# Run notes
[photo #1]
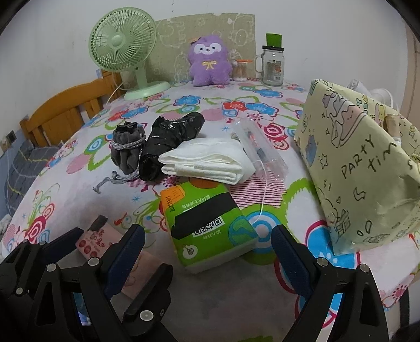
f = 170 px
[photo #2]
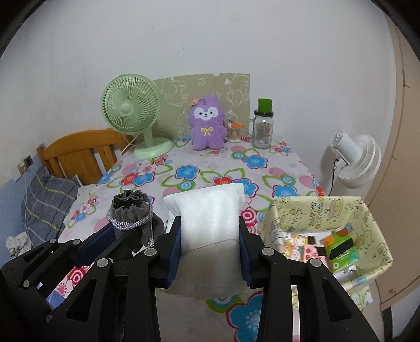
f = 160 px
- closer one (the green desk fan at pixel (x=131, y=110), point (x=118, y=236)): point (x=118, y=236)
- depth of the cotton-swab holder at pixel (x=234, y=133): 62.0 cm
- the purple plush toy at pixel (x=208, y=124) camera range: 56.4 cm
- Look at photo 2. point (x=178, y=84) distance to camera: 58.3 cm
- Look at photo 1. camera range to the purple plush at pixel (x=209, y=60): 45.5 cm
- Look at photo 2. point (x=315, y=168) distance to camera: 77.0 cm
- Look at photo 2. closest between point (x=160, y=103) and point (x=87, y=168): point (x=160, y=103)
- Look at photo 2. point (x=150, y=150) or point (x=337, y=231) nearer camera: point (x=337, y=231)
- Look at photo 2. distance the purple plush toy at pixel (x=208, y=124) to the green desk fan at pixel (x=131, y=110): 27.4 cm
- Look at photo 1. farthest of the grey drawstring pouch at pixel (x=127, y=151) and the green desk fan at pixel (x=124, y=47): the green desk fan
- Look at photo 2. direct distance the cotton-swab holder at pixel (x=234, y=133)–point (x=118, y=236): 58.1 cm
